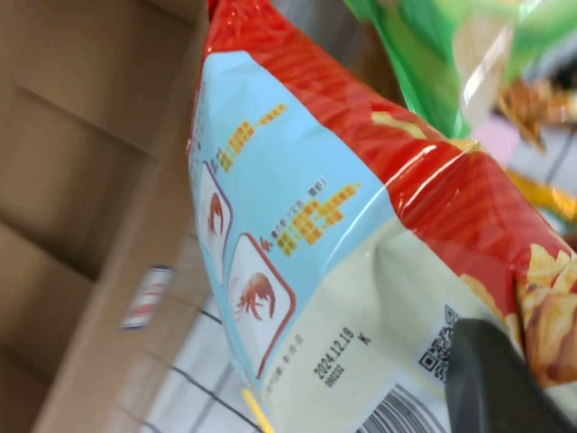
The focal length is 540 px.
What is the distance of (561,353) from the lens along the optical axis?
0.307 feet

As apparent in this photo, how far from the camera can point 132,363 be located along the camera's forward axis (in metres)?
0.325

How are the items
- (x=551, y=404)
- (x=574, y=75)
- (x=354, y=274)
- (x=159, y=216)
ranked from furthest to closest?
(x=574, y=75) > (x=159, y=216) > (x=354, y=274) > (x=551, y=404)

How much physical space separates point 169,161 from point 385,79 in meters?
0.146

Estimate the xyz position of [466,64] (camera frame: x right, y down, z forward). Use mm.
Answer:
(90, -79, 272)

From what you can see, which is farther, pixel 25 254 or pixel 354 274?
pixel 25 254

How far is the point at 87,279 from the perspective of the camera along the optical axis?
40.9 centimetres

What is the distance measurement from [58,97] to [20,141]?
0.053 m

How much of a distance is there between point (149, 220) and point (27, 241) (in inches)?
8.24

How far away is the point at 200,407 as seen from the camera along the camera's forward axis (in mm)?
410

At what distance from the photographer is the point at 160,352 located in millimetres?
365

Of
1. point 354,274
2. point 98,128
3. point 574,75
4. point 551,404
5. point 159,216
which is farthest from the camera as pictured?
point 98,128

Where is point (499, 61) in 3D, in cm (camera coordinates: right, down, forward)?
(10.8, -8.2, 27.9)

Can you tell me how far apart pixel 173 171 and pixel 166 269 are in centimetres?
6.8

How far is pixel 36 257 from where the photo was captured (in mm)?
421

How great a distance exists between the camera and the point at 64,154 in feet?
1.328

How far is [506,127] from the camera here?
354 mm

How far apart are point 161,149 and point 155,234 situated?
0.155ft

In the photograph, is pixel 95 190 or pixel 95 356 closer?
pixel 95 356

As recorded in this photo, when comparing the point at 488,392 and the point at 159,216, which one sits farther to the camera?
the point at 159,216

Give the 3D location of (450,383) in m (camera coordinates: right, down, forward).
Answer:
(0.032, 0.031, 0.107)

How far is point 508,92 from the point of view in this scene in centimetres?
34.5

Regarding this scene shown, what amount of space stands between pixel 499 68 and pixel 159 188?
18.2cm
